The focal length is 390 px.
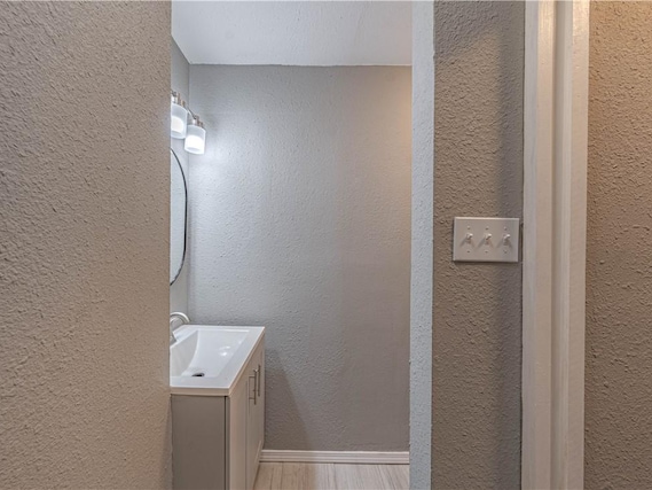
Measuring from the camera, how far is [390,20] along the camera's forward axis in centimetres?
203

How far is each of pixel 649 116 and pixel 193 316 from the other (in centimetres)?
229

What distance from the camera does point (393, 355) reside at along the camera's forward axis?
2.47 meters

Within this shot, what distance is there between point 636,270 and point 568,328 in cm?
25

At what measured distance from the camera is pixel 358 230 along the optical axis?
8.04 ft

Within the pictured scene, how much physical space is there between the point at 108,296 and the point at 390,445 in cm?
216

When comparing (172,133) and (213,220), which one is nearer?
(172,133)

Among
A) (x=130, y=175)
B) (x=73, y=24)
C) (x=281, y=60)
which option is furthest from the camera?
(x=281, y=60)

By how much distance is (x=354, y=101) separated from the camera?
8.05 ft

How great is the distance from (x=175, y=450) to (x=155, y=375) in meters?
0.32

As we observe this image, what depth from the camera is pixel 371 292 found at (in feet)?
8.09

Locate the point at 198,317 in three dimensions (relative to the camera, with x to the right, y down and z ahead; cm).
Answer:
(-80, 45, 239)

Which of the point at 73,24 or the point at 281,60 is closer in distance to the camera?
the point at 73,24

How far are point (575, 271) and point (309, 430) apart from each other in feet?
6.48

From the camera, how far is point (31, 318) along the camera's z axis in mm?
610

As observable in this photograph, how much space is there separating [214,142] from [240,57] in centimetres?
53

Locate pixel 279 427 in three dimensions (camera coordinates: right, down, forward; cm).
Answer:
(-30, 114, 240)

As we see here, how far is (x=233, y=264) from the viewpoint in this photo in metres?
2.41

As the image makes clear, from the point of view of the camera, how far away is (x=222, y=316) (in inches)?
94.4

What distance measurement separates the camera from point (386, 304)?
247 centimetres

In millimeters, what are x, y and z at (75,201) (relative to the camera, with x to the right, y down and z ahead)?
(-481, -84, 721)

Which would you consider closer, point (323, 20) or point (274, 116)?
point (323, 20)

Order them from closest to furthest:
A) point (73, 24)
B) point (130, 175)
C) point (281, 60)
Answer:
point (73, 24) < point (130, 175) < point (281, 60)
